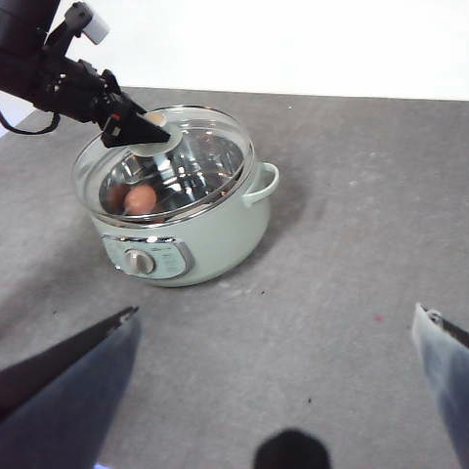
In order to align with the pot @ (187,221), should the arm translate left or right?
left
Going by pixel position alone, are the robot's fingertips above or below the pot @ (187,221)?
below
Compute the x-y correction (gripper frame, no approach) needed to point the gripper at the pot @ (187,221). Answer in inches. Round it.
left 5 inches; down 4 inches
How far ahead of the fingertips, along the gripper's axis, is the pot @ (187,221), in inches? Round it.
15 inches
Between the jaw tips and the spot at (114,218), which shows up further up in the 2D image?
the spot at (114,218)
